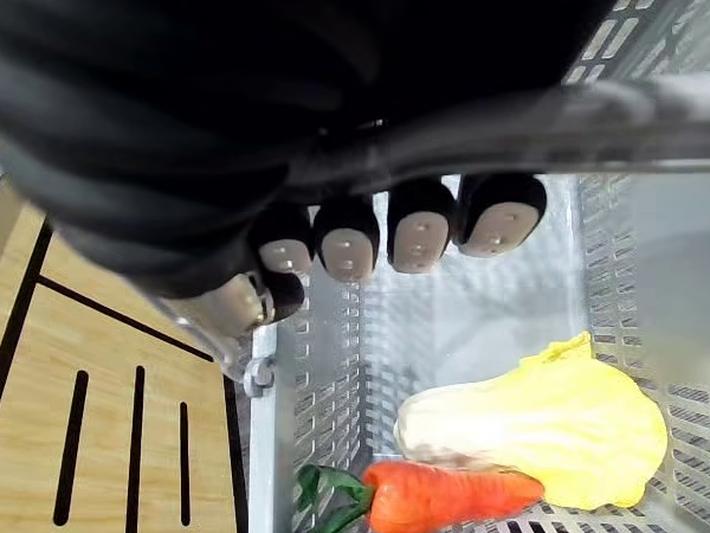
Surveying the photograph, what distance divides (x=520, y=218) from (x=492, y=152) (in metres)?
0.022

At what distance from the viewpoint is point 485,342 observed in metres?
0.360

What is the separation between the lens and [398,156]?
77mm

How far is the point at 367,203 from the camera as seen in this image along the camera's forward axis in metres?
0.091

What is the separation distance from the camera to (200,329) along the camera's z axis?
0.099 m

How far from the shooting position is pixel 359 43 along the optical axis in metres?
0.055

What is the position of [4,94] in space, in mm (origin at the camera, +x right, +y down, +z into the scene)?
(-44, -22, 44)

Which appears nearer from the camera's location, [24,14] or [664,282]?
[24,14]

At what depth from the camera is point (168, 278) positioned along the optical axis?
0.074m

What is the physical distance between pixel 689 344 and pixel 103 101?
0.277 metres

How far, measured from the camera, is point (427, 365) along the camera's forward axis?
36.1cm

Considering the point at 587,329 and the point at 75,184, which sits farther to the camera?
the point at 587,329

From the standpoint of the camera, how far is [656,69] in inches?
8.65

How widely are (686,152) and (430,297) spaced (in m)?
0.306

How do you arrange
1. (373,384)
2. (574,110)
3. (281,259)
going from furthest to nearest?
1. (373,384)
2. (281,259)
3. (574,110)

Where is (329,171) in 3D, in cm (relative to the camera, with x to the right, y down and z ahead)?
(-0.6, -2.1, 8.1)

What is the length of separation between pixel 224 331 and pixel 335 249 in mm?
41

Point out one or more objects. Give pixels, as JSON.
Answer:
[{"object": "orange carrot", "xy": [447, 495]}, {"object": "white wire basket", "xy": [318, 376]}, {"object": "yellow-white cabbage", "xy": [542, 429]}]
